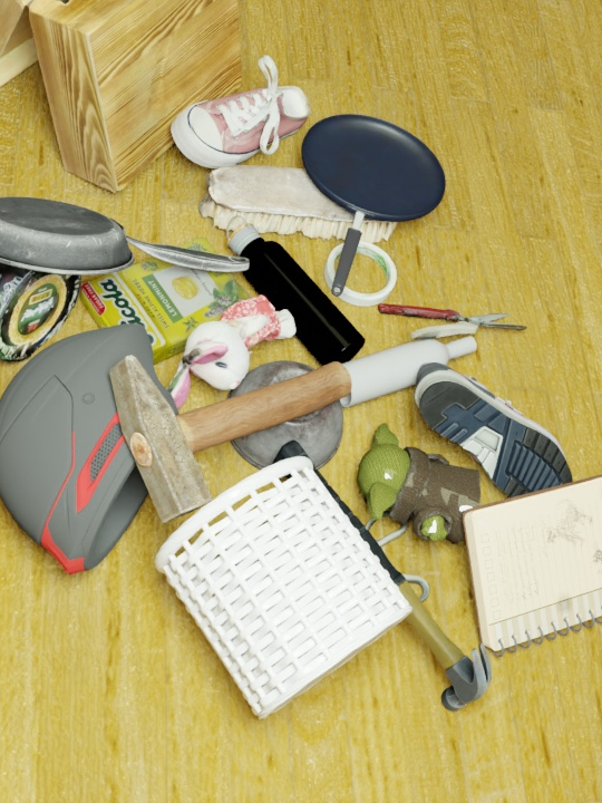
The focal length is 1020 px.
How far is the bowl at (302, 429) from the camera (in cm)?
118.5
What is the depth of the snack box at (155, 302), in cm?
122.9
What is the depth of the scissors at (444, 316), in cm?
130.7
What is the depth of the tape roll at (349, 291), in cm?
133.3
